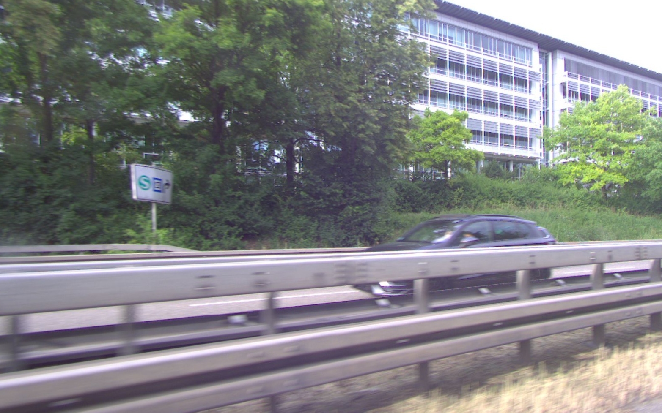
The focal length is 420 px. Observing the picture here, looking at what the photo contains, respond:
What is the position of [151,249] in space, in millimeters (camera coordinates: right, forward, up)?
(-4868, 11502, -1137)

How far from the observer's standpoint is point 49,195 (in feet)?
44.9

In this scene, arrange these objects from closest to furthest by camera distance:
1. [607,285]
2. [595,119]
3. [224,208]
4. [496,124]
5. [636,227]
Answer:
[607,285] → [224,208] → [636,227] → [595,119] → [496,124]

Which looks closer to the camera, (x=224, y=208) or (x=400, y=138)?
(x=224, y=208)

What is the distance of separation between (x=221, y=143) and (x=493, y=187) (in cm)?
2369

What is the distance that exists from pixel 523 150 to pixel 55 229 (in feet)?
166

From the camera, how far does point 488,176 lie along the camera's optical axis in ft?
114

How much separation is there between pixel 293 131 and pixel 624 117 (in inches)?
1447

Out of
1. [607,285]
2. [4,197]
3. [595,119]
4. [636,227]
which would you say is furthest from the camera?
[595,119]

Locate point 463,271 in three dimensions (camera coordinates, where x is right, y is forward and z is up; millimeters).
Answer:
(1087, 3359, -514)

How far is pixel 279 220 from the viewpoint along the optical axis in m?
18.6

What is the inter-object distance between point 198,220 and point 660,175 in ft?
119

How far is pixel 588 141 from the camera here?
3911 cm

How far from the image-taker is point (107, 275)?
1230 cm

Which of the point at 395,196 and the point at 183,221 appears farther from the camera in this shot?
the point at 395,196

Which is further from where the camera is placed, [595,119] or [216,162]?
[595,119]

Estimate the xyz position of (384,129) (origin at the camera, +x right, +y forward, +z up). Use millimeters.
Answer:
(2249, 17404, 3087)

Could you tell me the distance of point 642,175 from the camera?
116 ft

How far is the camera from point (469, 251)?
3498 mm

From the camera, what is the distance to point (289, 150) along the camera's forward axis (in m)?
25.8

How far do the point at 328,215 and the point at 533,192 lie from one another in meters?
22.9

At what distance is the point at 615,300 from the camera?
4302 mm

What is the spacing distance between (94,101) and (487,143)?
144 feet
